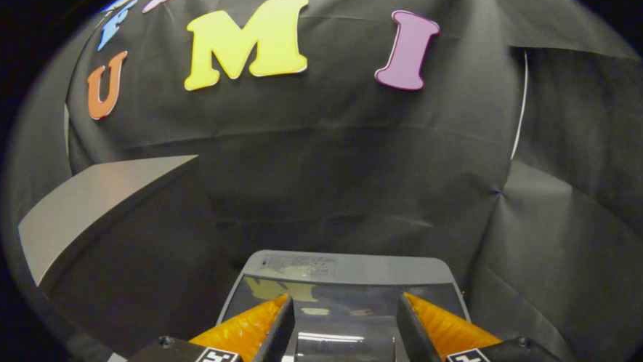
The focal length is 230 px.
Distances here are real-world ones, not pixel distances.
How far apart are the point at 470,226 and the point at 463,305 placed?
436mm

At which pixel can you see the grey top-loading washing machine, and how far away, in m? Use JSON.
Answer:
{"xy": [344, 292], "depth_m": 0.305}

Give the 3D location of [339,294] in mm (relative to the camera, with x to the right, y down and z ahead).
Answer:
(23, 188, 304)

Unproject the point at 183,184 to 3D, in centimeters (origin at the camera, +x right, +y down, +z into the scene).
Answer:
(-19.9, -0.1, 29.4)

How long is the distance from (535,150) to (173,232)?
79.3 cm

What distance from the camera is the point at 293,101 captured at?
59.2cm

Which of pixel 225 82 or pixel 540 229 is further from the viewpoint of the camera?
pixel 225 82

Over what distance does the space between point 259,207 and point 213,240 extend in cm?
39.0

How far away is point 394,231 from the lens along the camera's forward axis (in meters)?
0.792

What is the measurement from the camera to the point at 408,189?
2.372ft

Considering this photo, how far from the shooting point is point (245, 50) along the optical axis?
1.642 feet

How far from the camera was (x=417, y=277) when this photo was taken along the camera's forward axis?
308 millimetres

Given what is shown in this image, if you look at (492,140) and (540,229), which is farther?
(492,140)

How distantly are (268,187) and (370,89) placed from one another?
44.6cm

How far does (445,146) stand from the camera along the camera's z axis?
0.618 metres

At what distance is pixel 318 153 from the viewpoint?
2.200 feet

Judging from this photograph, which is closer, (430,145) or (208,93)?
(208,93)

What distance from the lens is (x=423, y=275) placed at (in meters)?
0.308
